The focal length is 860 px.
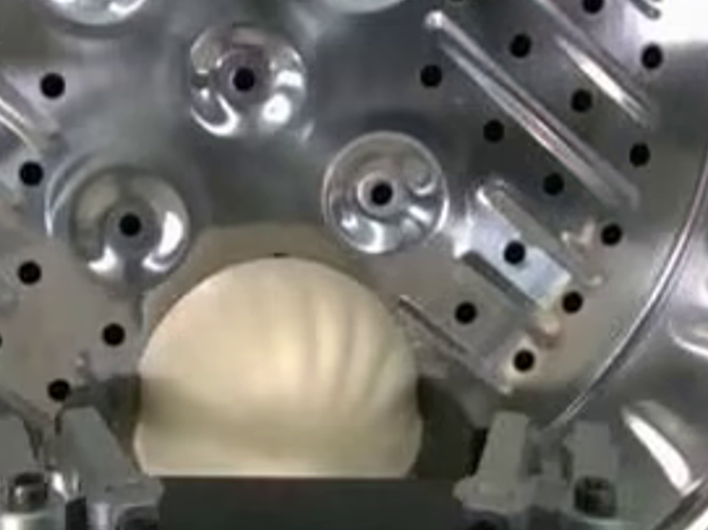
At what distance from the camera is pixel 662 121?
0.263m

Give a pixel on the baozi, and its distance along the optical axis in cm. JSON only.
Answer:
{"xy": [280, 377], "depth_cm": 23.0}

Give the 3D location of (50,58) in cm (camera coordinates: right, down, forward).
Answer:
(-8.3, -5.6, 22.1)

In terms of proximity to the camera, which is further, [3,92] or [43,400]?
[43,400]

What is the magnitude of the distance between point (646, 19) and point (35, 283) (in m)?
0.192

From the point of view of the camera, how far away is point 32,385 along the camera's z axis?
0.809 feet

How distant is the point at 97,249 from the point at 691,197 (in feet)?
0.578

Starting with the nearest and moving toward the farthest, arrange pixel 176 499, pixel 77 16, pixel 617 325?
pixel 176 499, pixel 77 16, pixel 617 325

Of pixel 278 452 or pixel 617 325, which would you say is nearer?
pixel 278 452

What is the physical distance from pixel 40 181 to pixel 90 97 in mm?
28

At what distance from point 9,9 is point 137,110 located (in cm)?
4.4

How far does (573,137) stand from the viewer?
259mm

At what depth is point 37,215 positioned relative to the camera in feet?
0.766

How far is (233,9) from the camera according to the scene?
22.6 centimetres

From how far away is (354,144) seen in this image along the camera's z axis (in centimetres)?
24.4

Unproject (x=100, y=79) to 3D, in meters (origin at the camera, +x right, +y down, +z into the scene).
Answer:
(-0.070, -0.051, 0.225)

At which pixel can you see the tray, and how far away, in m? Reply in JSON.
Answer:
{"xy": [246, 77], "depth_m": 0.232}

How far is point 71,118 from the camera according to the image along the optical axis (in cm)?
22.7

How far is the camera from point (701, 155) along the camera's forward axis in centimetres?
26.6
